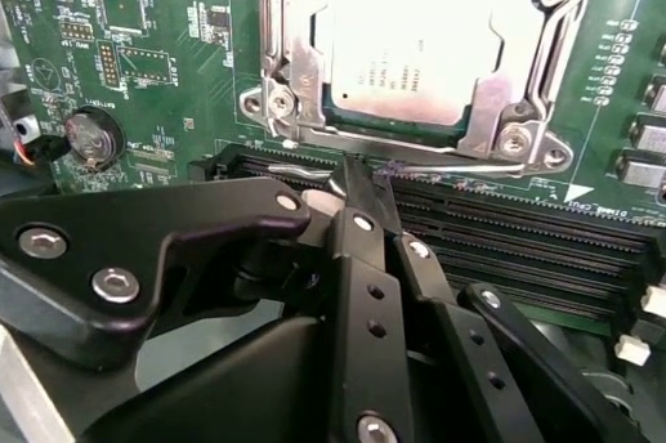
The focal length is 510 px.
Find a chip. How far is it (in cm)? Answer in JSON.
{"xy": [414, 43], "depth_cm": 13.4}
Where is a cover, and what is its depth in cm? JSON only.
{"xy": [290, 43], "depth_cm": 14.5}
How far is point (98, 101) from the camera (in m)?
0.187
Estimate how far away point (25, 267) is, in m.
0.067
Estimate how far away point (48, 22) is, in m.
0.176
